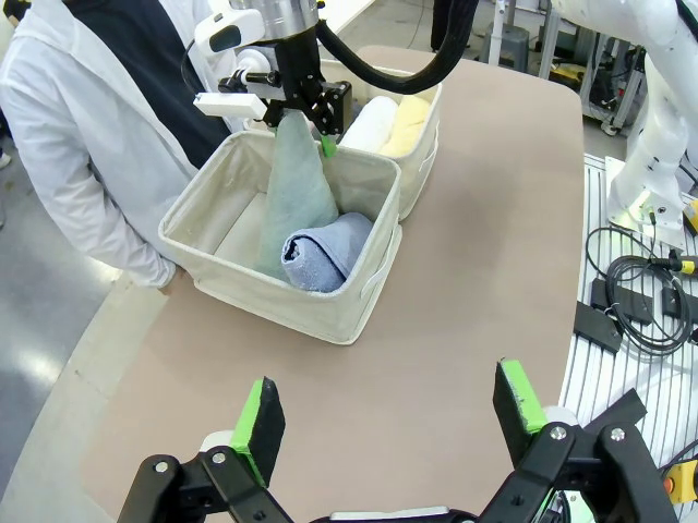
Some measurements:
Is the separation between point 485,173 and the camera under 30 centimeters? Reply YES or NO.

NO

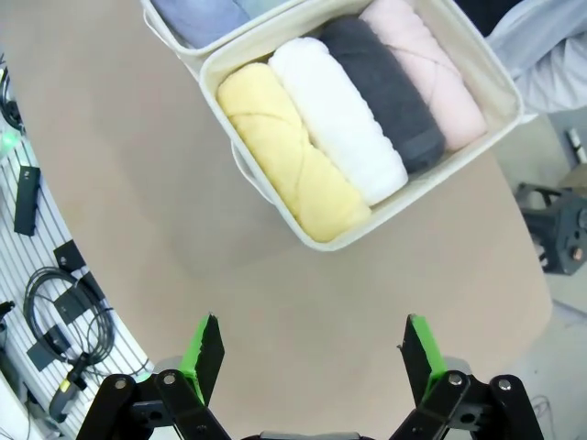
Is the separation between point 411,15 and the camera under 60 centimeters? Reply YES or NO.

YES

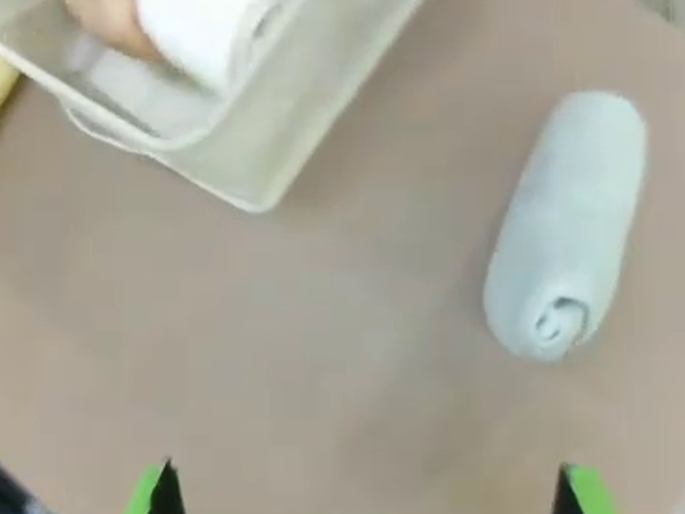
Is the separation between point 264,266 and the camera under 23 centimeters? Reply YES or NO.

NO

